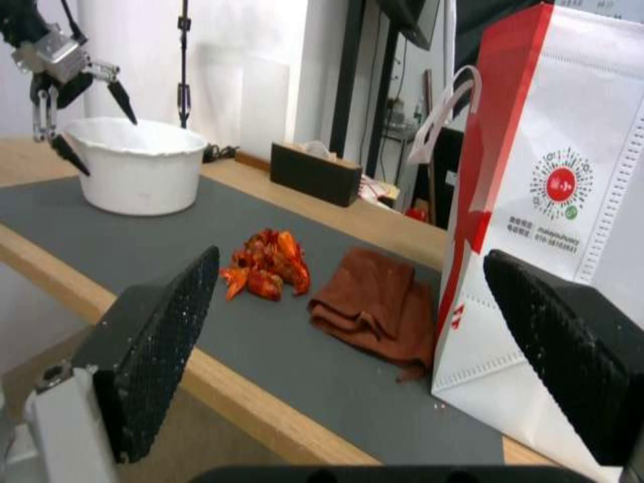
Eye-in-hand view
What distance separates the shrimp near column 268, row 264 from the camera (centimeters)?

49.2 cm

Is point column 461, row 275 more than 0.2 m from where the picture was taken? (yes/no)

yes

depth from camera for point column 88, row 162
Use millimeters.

521 mm

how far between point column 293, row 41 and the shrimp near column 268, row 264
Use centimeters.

62.6 cm

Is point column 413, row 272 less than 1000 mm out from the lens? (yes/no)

yes

